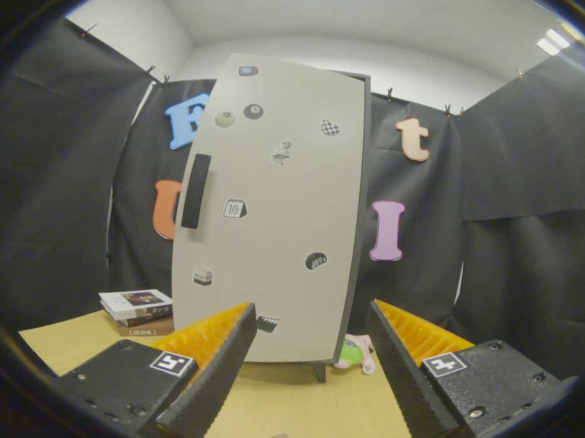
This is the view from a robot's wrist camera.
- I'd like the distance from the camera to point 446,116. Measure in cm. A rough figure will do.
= 101
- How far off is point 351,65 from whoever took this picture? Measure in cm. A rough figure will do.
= 114
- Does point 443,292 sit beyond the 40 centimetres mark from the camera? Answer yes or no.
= yes
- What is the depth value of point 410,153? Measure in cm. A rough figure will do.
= 102
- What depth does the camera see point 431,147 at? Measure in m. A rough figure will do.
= 1.02
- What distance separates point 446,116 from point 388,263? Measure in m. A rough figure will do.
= 1.02
